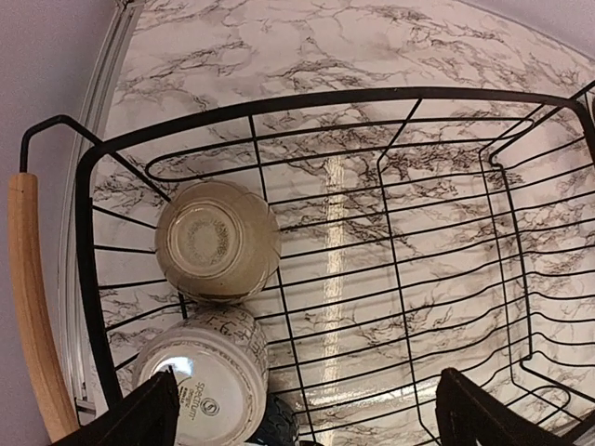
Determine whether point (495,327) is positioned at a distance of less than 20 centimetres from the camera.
no
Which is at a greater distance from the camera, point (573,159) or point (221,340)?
point (573,159)
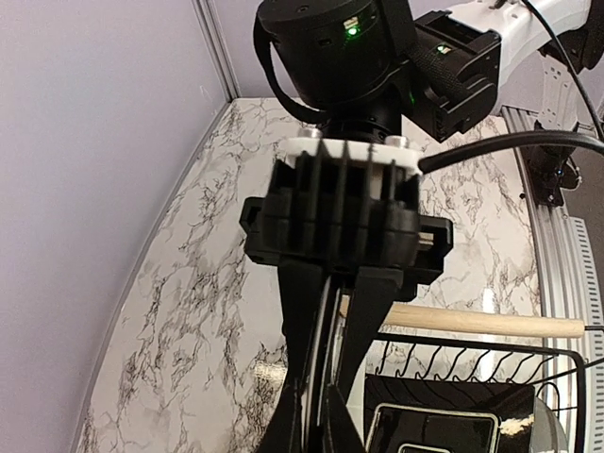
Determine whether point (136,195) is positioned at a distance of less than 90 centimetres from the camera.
yes
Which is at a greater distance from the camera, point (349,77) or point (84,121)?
point (84,121)
